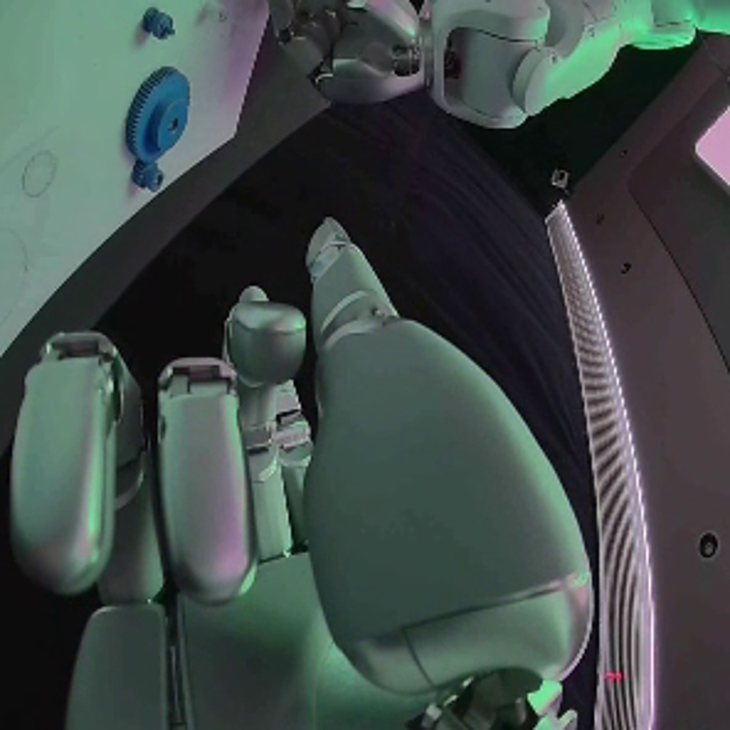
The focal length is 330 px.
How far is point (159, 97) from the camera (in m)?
0.183
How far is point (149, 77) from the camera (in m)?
0.174
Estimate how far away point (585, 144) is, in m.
2.391
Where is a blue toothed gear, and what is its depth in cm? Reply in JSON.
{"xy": [159, 109], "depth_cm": 18.7}
